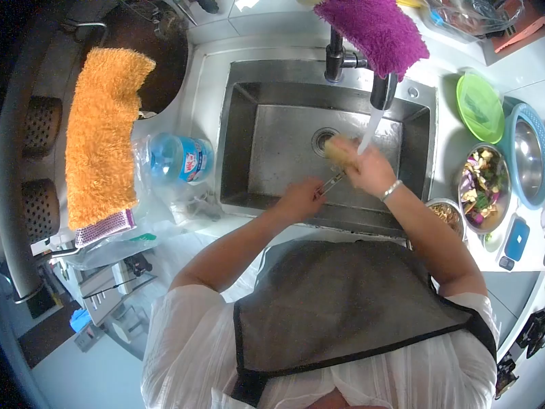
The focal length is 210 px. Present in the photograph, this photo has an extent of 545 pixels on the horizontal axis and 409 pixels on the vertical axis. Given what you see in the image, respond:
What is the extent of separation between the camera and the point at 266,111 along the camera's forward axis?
0.736 metres

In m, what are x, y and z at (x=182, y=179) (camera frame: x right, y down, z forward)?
(-0.211, -0.058, 0.453)

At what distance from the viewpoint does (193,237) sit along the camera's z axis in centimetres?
175.1

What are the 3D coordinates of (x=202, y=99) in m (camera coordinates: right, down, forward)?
(-0.217, -0.317, 0.552)

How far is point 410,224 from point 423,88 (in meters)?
0.417

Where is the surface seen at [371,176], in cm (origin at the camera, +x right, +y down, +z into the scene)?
(18.9, -5.6, 36.8)

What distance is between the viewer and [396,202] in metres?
0.340

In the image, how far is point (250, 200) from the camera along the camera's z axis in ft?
2.589

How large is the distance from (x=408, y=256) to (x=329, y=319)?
214mm

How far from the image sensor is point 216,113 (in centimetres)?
54.9

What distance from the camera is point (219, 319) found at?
0.223 m

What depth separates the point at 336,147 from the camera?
406 mm

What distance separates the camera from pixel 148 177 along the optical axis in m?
0.258

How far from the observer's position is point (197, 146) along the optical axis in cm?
48.3
